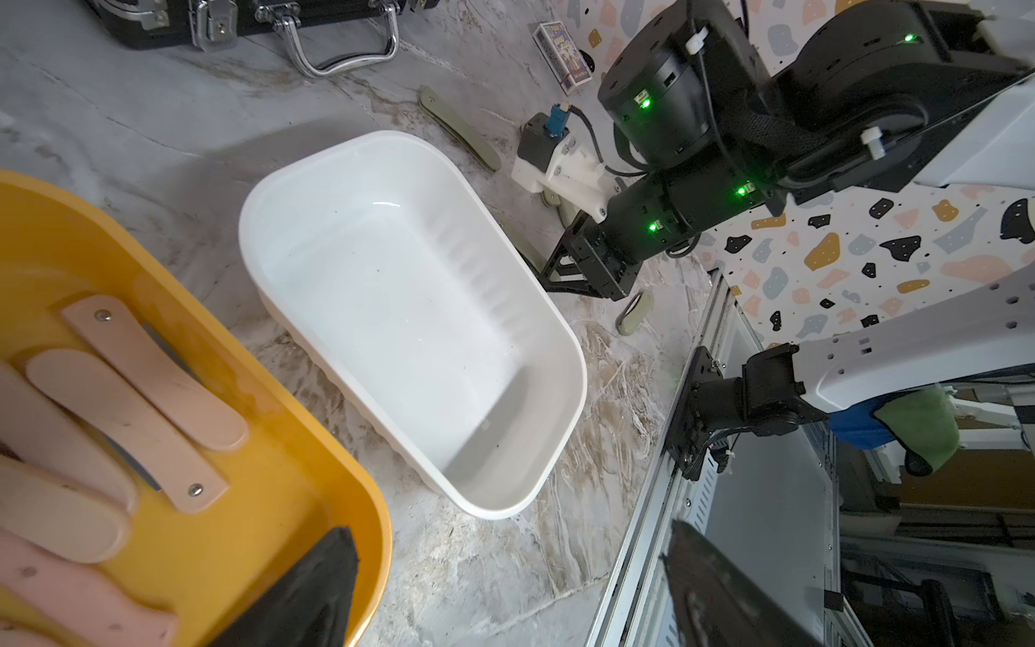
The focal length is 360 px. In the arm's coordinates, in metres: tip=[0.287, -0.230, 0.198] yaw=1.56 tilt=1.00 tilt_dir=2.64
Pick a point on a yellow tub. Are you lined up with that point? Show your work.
Yellow tub: at (359, 505)
Going straight down, the gripper lands at: (373, 515)
Gap right in the picture ≈ -0.003 m
Gap up in the picture ≈ 0.004 m
Picture right, in the arm's axes = (cos(yaw), sin(yaw)) = (cos(1.56), sin(1.56)) = (0.011, 1.000)
Picture up, in the arm's axes = (-sin(yaw), cos(yaw)) = (-1.000, 0.011)
Move = gap right · picture right + gap up · picture up = -0.003 · (0.011, 1.000) + 0.004 · (-1.000, 0.011) = (-0.004, -0.003) m
New position = tip + move = (0.287, -0.230) + (-0.004, -0.003) = (0.283, -0.233) m
Distance to move = √((-0.004)² + (-0.003)²) = 0.005 m
Lined up (within 0.02 m)? 0.005 < 0.02, so yes
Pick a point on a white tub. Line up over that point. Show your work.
White tub: at (572, 346)
Going straight down, the gripper lands at: (373, 515)
Gap right in the picture ≈ 0.150 m
Gap up in the picture ≈ 0.116 m
Picture right, in the arm's axes = (cos(yaw), sin(yaw)) = (cos(1.56), sin(1.56)) = (0.011, 1.000)
Picture up, in the arm's axes = (-sin(yaw), cos(yaw)) = (-1.000, 0.011)
Move = gap right · picture right + gap up · picture up = 0.150 · (0.011, 1.000) + 0.116 · (-1.000, 0.011) = (-0.114, 0.151) m
New position = tip + move = (0.287, -0.230) + (-0.114, 0.151) = (0.173, -0.079) m
Distance to move = √((-0.114)² + 0.151²) = 0.189 m
Already lined up (within 0.02 m)? 0.189 ≥ 0.02, so no
